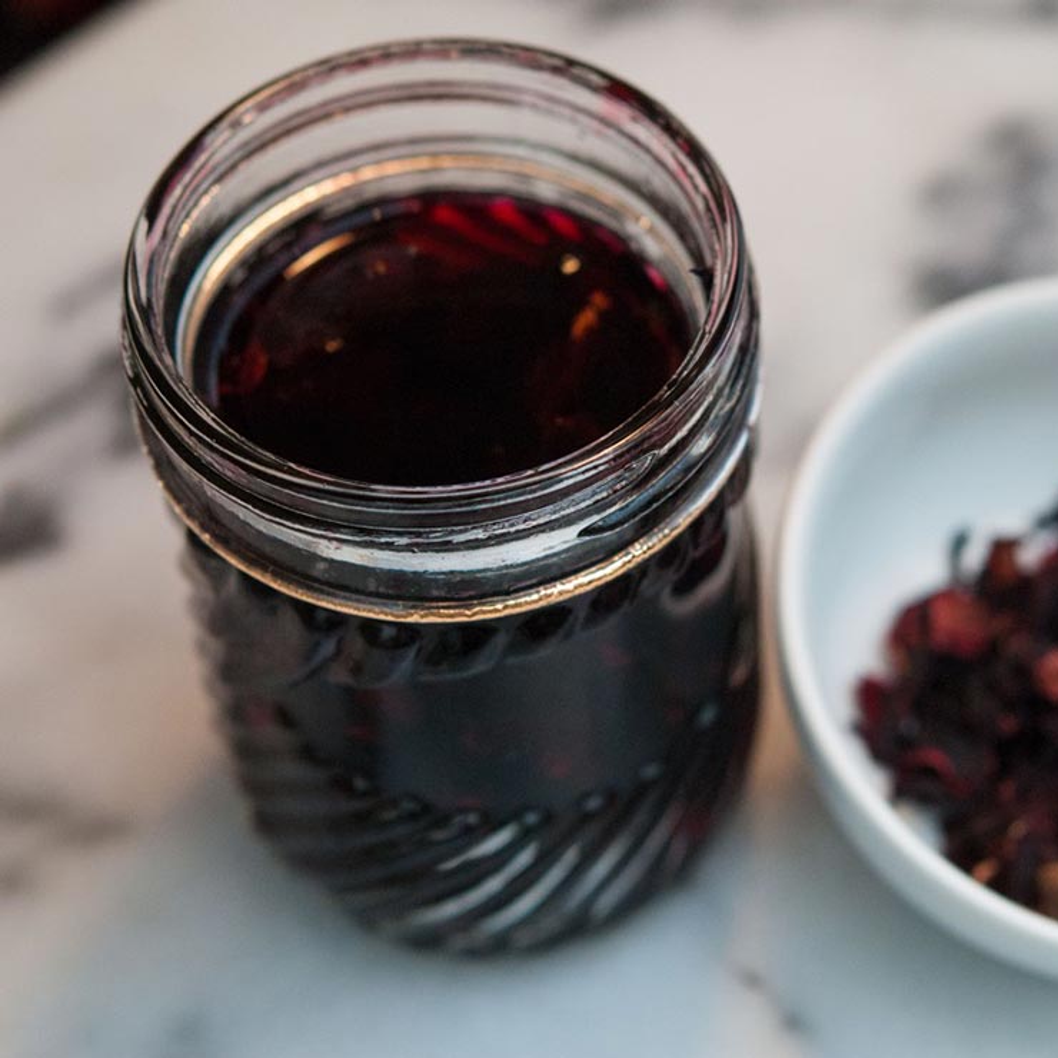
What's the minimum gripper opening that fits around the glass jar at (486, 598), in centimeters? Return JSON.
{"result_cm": 6.4}
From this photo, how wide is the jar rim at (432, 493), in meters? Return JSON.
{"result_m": 0.064}
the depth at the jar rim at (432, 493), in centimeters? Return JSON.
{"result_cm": 26.4}
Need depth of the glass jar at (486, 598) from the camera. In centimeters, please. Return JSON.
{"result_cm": 27.9}
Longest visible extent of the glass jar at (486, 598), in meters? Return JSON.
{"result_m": 0.103}
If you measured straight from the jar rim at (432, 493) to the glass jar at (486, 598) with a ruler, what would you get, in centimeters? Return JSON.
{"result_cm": 1.8}
